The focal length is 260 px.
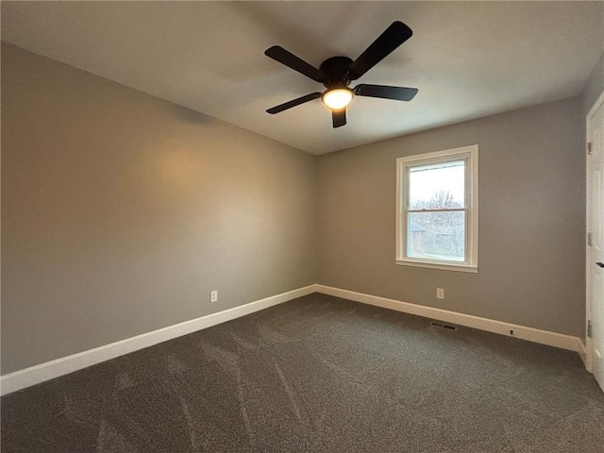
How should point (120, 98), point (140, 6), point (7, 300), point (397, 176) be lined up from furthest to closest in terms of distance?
1. point (397, 176)
2. point (120, 98)
3. point (7, 300)
4. point (140, 6)

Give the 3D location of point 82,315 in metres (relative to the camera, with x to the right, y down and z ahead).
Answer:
(-1.90, 0.77, 2.28)

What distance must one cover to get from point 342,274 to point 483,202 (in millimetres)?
2232

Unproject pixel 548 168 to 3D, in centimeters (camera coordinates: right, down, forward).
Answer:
(249, -59, 266)

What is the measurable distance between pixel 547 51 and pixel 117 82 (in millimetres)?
3527

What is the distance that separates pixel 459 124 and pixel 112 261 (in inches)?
160

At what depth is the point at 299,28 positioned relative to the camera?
175 centimetres

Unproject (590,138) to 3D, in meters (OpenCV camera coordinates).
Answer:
(2.44, -0.75, 2.22)

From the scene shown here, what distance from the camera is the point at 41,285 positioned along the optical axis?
2082 mm

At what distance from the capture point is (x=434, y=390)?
1.94 meters

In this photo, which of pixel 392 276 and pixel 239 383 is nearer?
pixel 239 383

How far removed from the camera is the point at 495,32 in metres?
1.74

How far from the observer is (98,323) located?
2365 millimetres

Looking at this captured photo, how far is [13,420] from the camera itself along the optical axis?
1.65 meters

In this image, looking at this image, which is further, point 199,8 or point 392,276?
point 392,276

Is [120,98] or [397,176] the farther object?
[397,176]

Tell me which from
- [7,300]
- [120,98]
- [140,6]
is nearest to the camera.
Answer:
[140,6]

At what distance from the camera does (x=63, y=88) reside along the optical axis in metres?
2.17

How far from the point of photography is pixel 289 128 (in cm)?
351

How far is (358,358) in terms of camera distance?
242cm

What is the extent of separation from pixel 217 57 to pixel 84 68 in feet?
3.95

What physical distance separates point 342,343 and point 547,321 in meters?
2.09

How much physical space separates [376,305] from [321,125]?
8.73 ft
